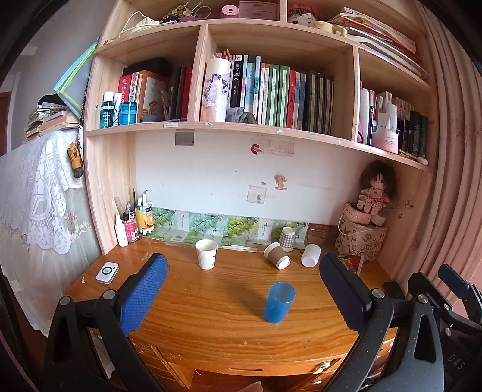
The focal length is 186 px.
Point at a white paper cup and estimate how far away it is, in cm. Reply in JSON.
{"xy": [206, 254], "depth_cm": 55.8}
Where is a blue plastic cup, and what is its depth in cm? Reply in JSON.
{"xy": [279, 302], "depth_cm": 35.8}
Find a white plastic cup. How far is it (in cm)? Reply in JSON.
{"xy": [311, 255], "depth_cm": 62.1}
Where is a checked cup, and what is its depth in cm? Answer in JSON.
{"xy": [287, 238], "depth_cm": 71.0}
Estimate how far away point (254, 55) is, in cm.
47.3
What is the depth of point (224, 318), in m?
0.41
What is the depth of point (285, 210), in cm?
75.3
